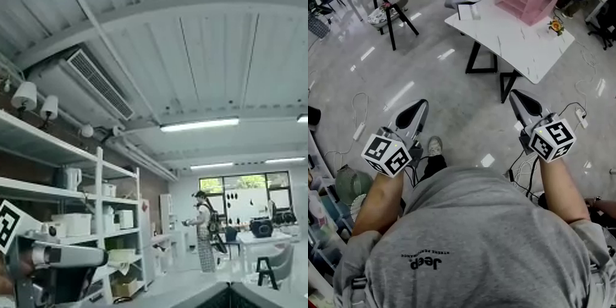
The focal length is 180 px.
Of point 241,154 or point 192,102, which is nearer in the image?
point 192,102

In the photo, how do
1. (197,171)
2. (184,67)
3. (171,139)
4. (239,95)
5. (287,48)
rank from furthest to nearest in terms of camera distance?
(197,171), (171,139), (239,95), (184,67), (287,48)

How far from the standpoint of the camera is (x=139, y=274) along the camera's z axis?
2667 millimetres

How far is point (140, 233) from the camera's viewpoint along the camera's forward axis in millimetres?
2912

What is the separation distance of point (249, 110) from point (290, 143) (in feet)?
7.436

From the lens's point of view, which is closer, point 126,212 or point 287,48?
point 287,48

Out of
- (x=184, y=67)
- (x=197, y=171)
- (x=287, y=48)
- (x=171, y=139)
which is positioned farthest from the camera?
(x=197, y=171)

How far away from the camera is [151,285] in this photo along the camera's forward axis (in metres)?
2.792

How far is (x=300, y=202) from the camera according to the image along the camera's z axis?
154.56 inches

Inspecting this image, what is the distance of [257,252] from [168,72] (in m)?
2.481

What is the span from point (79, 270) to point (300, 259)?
3.995 meters

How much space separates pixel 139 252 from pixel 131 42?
2.801 m

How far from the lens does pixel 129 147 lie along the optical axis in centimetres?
372.6

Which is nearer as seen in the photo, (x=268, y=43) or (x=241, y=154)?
(x=268, y=43)

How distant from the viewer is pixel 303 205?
12.627 feet

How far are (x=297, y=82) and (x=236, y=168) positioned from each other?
3.029 meters

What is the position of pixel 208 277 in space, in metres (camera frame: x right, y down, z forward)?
(0.830, 2.202, 2.775)

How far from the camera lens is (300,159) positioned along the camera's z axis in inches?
158.49

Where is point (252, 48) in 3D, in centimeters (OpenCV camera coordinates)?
(97.7, -125.0, 180.7)

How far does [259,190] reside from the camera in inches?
169.45

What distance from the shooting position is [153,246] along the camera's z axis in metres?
3.596

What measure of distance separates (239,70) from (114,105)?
1.668 meters

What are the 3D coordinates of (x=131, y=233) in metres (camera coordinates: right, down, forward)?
(-0.419, 1.231, 2.933)
